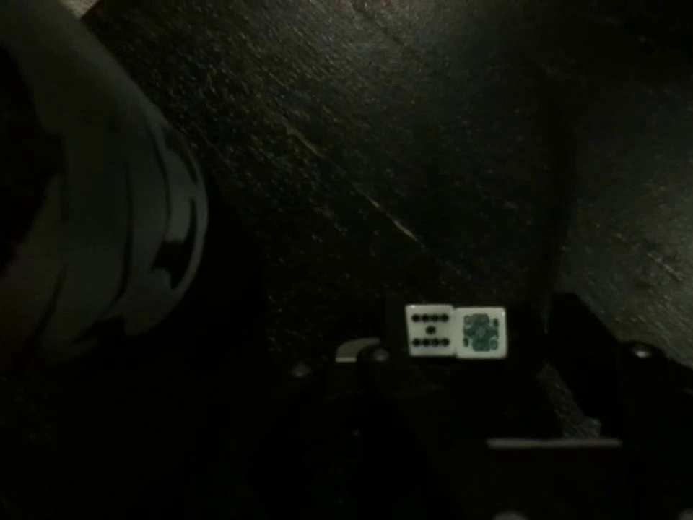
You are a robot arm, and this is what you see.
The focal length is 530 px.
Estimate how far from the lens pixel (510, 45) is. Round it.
19 cm
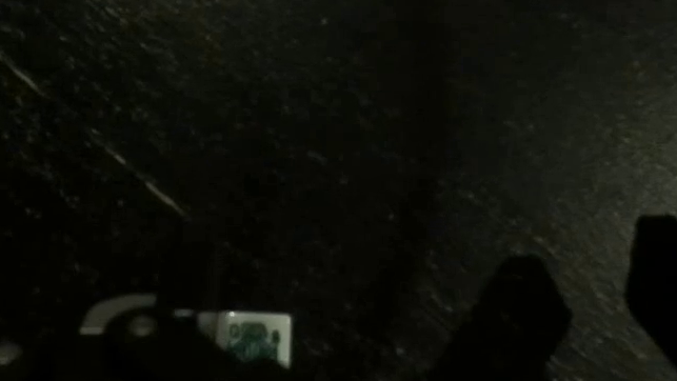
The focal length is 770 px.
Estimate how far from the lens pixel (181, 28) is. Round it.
19 cm
